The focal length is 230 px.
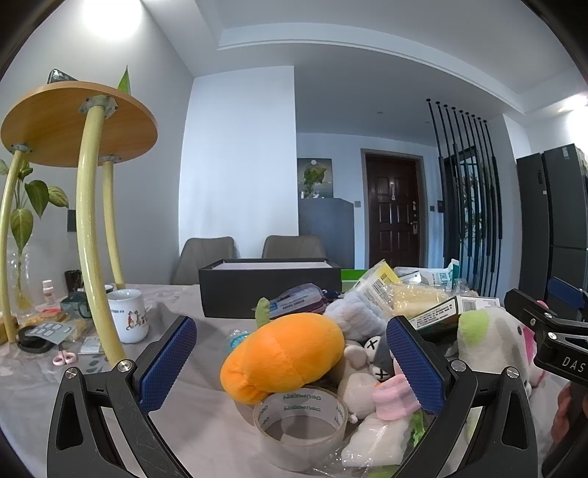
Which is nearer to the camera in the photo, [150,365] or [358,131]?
[150,365]

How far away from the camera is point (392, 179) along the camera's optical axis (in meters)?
3.035

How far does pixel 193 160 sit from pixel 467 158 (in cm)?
301.3

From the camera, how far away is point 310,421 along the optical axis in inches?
7.26

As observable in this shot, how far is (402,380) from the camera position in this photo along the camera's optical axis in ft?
0.470

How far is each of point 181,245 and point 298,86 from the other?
1.762 meters

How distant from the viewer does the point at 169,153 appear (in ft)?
4.267

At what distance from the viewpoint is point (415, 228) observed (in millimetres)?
3096

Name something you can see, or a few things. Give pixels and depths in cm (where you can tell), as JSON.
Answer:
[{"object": "clear tape roll", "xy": [299, 426]}, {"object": "orange plush carrot", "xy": [283, 355], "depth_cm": 17.0}, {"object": "dark open box", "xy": [269, 290], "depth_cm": 48.6}, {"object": "wooden stand", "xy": [89, 239]}, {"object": "white mug", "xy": [129, 318], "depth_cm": 30.6}]

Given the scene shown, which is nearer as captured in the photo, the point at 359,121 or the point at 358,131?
the point at 359,121

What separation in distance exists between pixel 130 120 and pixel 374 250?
127.34 inches

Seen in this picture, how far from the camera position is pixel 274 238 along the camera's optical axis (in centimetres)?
147.9

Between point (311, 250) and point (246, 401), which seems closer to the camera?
point (246, 401)

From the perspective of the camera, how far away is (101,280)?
0.631ft

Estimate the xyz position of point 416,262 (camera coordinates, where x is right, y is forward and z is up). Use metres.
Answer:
(1.916, 3.132, -0.176)

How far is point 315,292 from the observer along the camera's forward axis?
32.2 centimetres

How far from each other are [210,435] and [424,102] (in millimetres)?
2768

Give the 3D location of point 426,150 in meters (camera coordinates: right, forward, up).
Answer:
(2.094, 2.833, 1.562)
